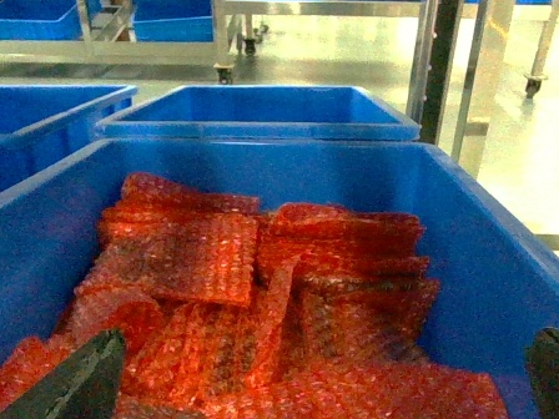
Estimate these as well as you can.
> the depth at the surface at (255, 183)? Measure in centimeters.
Approximately 53.0 centimeters
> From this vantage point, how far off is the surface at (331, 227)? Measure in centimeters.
Approximately 43.8 centimeters
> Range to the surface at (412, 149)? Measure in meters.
Approximately 0.516 meters
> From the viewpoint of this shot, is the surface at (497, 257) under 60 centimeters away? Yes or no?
Yes
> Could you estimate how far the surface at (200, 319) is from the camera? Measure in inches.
Approximately 13.6 inches
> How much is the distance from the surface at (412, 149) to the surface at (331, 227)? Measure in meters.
Approximately 0.143 meters
